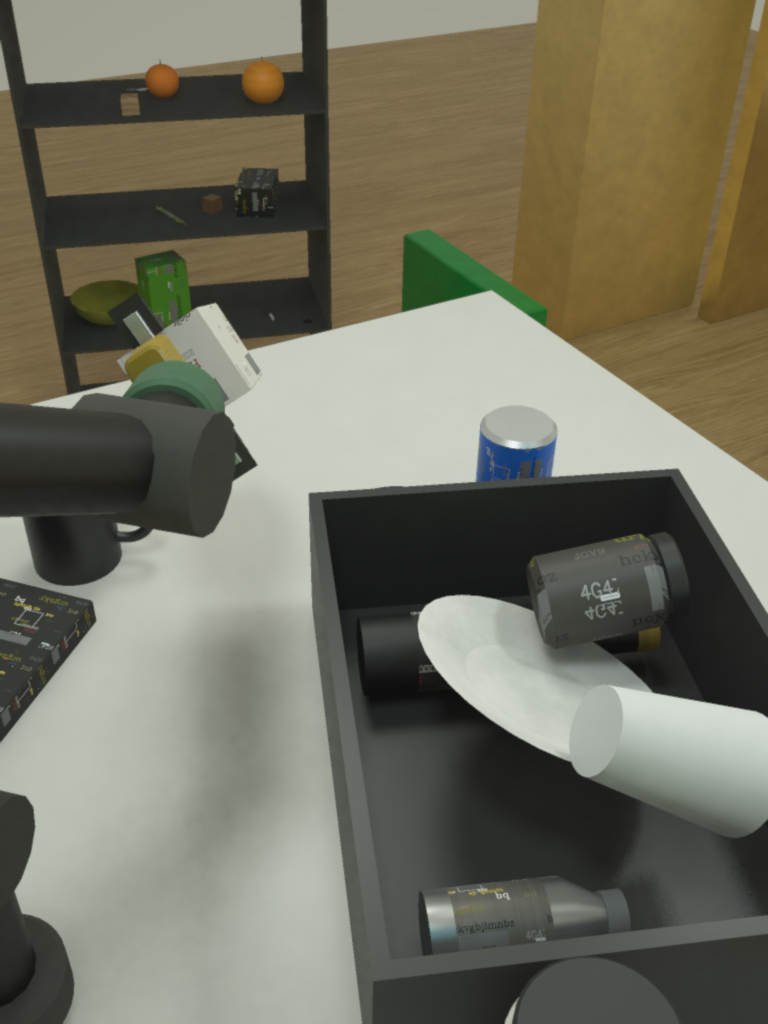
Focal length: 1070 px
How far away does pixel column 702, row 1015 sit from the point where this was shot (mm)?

582

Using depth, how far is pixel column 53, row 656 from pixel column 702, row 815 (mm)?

494

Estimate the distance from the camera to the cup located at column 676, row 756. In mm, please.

590

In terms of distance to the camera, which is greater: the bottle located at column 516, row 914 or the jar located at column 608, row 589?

jar

